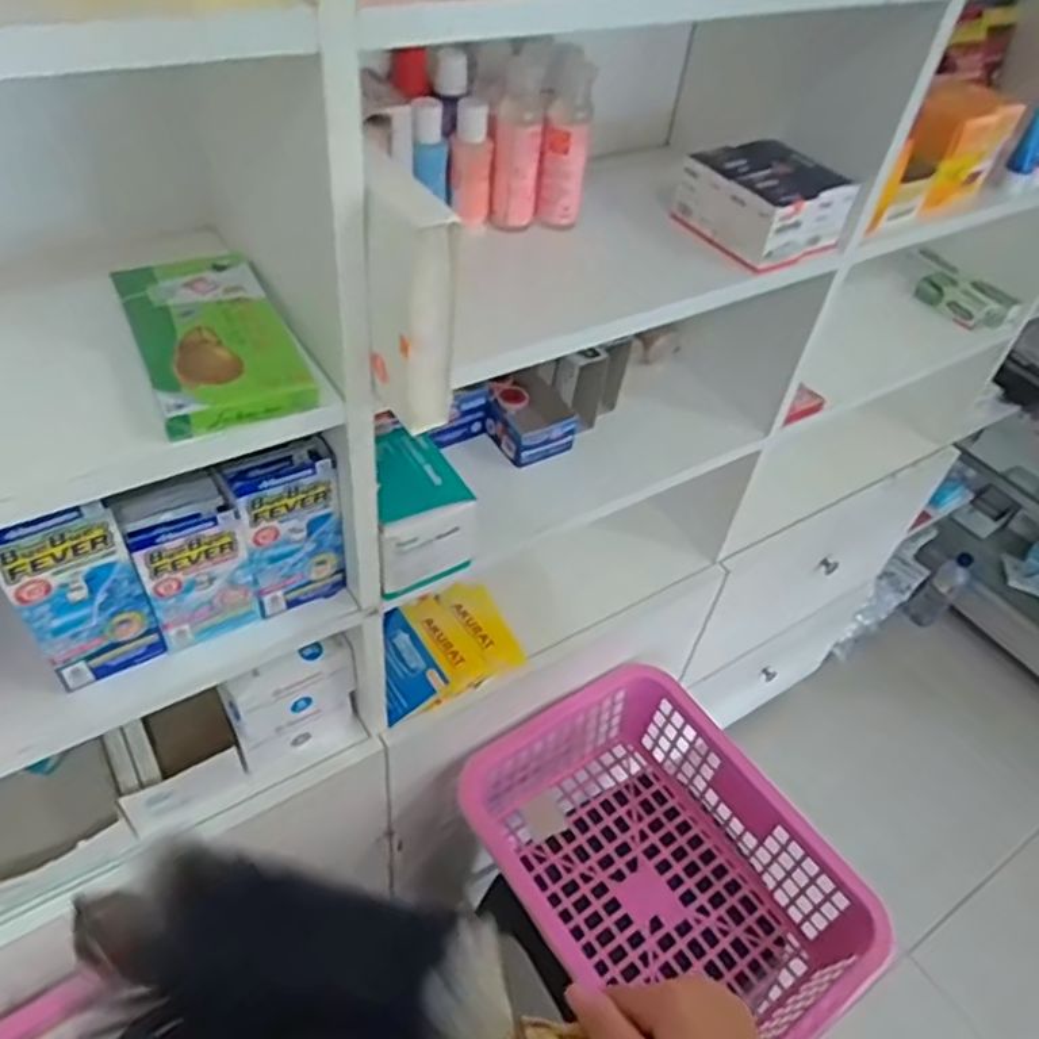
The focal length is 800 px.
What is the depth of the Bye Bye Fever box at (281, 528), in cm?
61.5
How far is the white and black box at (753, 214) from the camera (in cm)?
71.0
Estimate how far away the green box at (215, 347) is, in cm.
52.4
